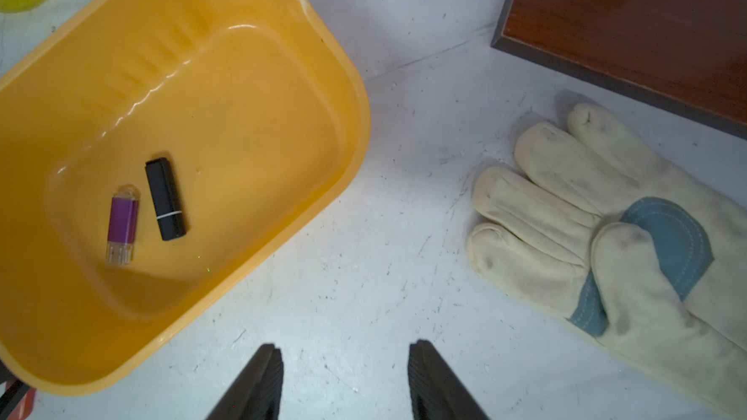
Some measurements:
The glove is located 20.8 centimeters from the end effector's fingertips.
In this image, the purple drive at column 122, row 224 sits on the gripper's left.
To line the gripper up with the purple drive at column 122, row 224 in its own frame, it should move 16.5 centimeters to the left and 2.3 centimeters down.
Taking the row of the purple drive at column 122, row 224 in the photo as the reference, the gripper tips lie below it.
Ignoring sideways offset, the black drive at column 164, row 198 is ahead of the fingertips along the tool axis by 12.2 centimeters.
